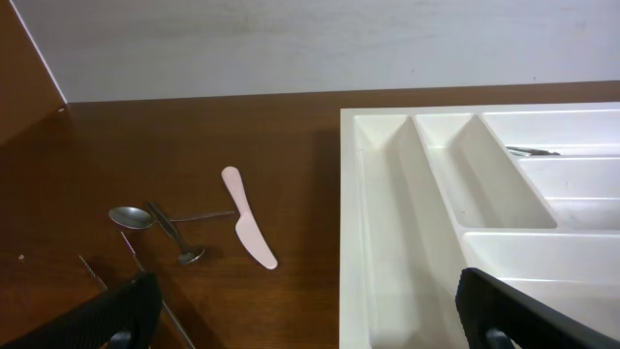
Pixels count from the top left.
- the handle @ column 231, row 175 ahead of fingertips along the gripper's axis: 29.0 cm
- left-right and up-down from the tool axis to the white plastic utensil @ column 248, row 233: 6.5 cm left, then 12.3 cm down
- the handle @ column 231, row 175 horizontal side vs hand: left
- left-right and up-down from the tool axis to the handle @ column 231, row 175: 10.3 cm left, then 10.5 cm down
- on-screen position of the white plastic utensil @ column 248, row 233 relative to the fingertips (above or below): above
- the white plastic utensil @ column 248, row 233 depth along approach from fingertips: 19.2 cm
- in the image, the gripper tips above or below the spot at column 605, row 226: below
